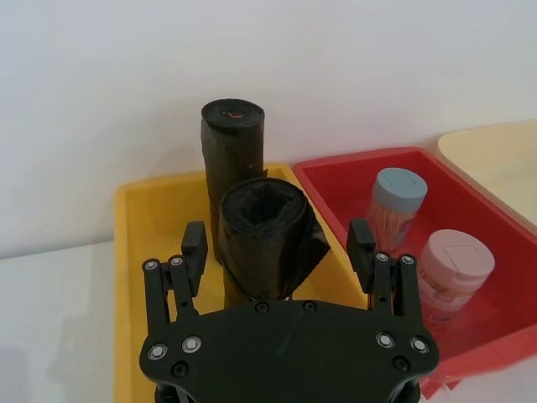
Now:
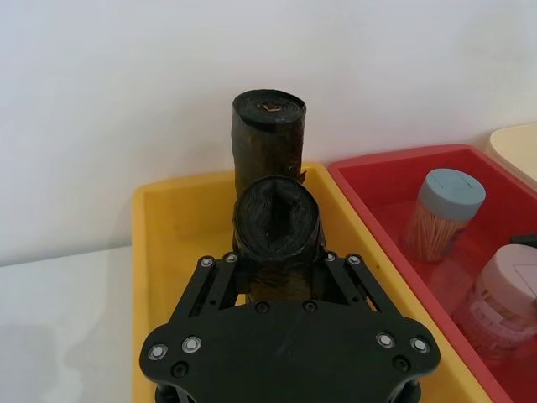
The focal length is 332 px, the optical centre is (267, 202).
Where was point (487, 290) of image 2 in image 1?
[423, 269]
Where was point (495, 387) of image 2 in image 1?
hidden
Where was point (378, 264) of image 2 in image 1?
[332, 248]
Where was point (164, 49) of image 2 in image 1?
[143, 63]
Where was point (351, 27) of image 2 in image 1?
[307, 44]
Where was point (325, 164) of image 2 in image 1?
[290, 165]
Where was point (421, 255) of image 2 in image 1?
[376, 245]
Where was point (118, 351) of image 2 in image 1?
[102, 333]
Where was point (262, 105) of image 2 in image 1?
[226, 112]
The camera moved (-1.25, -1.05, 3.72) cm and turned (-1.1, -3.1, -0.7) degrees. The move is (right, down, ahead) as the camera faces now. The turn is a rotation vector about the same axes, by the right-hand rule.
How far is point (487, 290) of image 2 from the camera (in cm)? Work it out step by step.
Same point in image 1: (423, 269)
Lens distortion: small
With the camera's turn undone = (423, 269) rotated by (1.1, 3.1, 0.7) degrees = (444, 266)
Parallax in x = 444 - 487 = -43 px
Pixels from centre = 444 - 267 = 177 px
Depth = (focal length * move right - pixels from centre * move ahead) / parallax = (332 * (-1.25) - 177 * 3.72) / (-43) = (-415 - 658.44) / (-43) = -1073.44 / (-43) = 25.0 cm
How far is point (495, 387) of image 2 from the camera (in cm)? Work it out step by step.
Same point in image 1: hidden, so can't triangulate
Depth by eye ~ 16.9 cm
